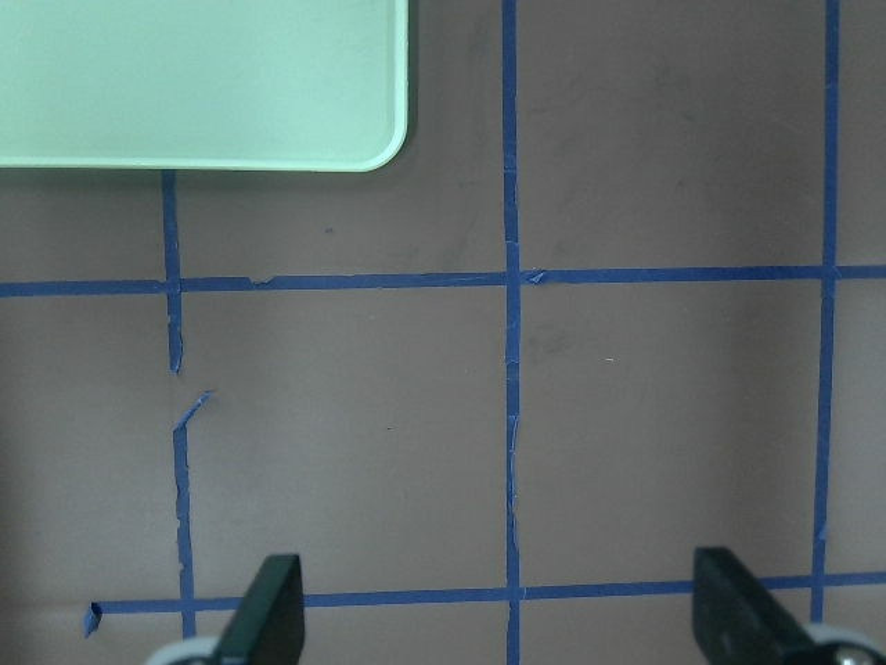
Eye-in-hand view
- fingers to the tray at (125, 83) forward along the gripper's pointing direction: 0.31 metres.
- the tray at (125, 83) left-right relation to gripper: Left.
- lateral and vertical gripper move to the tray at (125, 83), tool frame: Left by 0.24 metres, then up by 0.20 metres.
